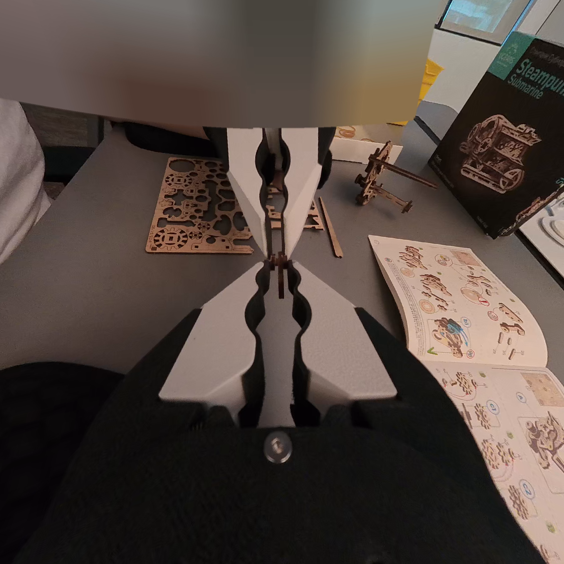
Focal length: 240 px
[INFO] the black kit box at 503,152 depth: 31 centimeters
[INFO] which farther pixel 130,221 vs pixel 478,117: pixel 478,117
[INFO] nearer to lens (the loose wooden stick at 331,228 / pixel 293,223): pixel 293,223
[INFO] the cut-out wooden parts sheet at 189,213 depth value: 25 centimeters
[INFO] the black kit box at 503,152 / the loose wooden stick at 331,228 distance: 25 centimeters
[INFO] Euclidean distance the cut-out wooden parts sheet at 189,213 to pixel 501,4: 361 centimeters
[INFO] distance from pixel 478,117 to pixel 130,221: 48 centimeters
